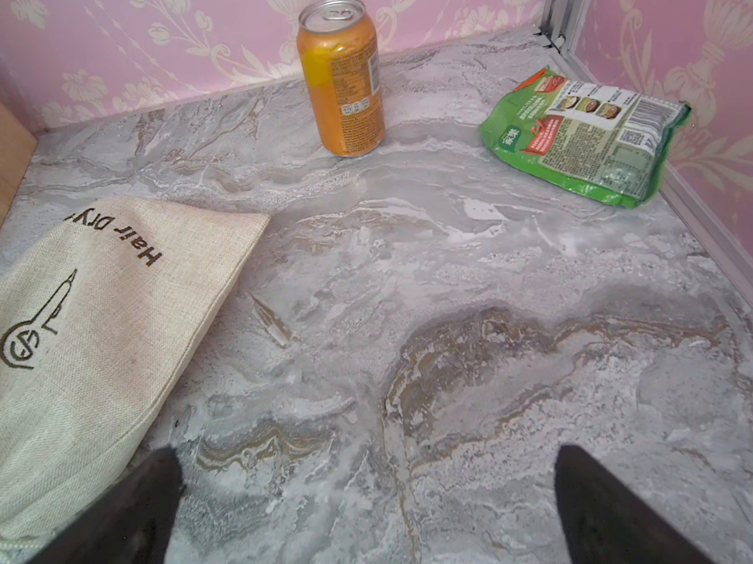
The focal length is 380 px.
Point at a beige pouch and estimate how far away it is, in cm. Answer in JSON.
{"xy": [50, 381], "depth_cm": 19.9}
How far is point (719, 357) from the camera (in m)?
0.236
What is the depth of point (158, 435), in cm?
25.4
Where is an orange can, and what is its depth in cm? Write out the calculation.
Pixel: (335, 41)
Edge pixels: (305, 79), (378, 72)
Size in the image = √((378 − 305)² + (79 − 72)²) = 73 px
True size ≈ 6.0 cm
Depth = focal length × true size ÷ size in the image = 380 × 6.0 ÷ 73 = 31.2 cm
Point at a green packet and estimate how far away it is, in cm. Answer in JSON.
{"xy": [583, 134], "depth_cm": 32.4}
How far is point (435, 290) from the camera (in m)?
0.286
